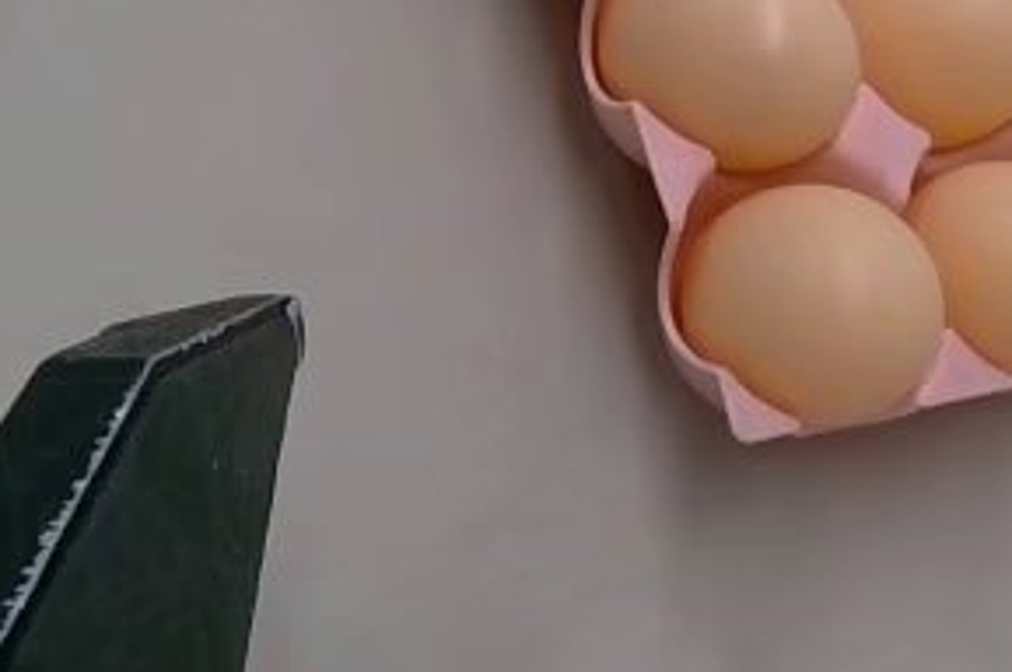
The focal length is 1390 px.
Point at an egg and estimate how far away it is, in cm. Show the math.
Pixel: (807, 288)
Opposite edges: (711, 223), (922, 373)
Size in the image = √((922 − 711)² + (373 − 223)²) = 259 px
Physical size ≈ 4.0 cm
Distance = focal length × physical size ÷ size in the image = 1390 × 4.0 ÷ 259 = 21.5 cm
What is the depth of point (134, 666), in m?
0.069
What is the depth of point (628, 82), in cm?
22.4
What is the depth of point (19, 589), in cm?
6.1
